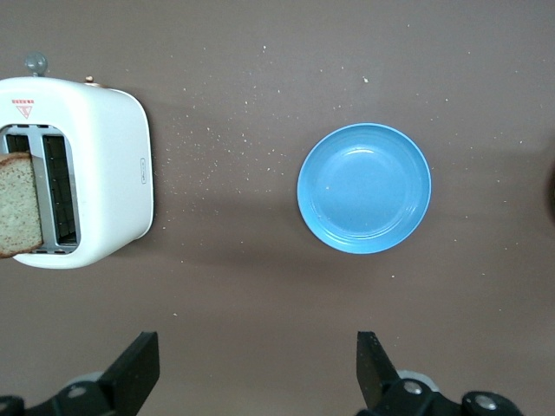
<question>Farther one, the spot at pixel 452,308 or the spot at pixel 446,89?
A. the spot at pixel 446,89
B. the spot at pixel 452,308</question>
<answer>B. the spot at pixel 452,308</answer>
<question>Farther one, the spot at pixel 270,305 or the spot at pixel 483,72?
A. the spot at pixel 483,72
B. the spot at pixel 270,305</question>
<answer>B. the spot at pixel 270,305</answer>
<question>What is the depth value of the spot at pixel 463,229?
A. 102.9 cm
B. 53.2 cm</question>
<answer>B. 53.2 cm</answer>
<question>what is distance of the spot at pixel 81,23 to the camera
A. 49.1 cm
B. 95.5 cm
C. 25.3 cm
D. 185.7 cm</question>
<answer>A. 49.1 cm</answer>
<question>Depth of the spot at pixel 174,183 from the viewer?
A. 29.2 cm
B. 8.6 cm
C. 15.8 cm
D. 53.8 cm</question>
<answer>D. 53.8 cm</answer>
<question>Tell me the distance between the spot at pixel 446,89 and the spot at pixel 81,23.
A. 54.5 cm
B. 95.1 cm</question>
<answer>A. 54.5 cm</answer>
